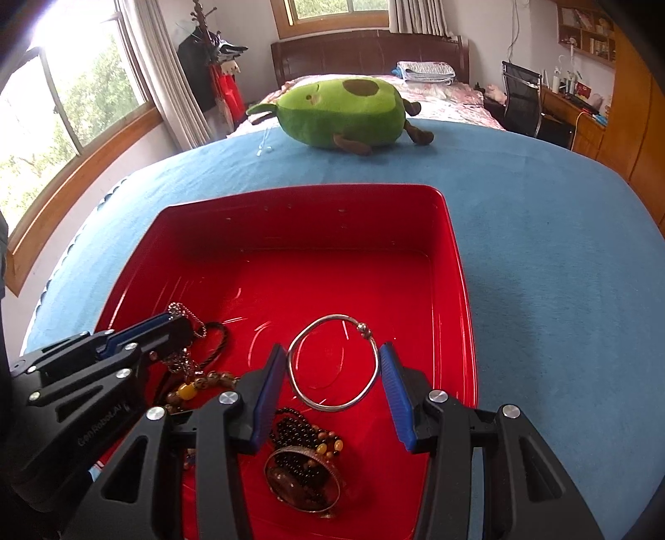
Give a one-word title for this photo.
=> Jewellery
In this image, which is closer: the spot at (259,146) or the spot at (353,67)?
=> The spot at (259,146).
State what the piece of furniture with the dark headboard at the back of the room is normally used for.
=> Sleeping on
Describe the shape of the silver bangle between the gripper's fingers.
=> A round, open ring
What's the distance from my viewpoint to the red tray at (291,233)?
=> 21.3 centimetres.
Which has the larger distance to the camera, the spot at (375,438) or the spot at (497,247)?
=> The spot at (497,247).
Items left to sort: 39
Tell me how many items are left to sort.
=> There are 39 items left to sort.
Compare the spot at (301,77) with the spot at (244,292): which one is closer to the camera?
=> The spot at (244,292).
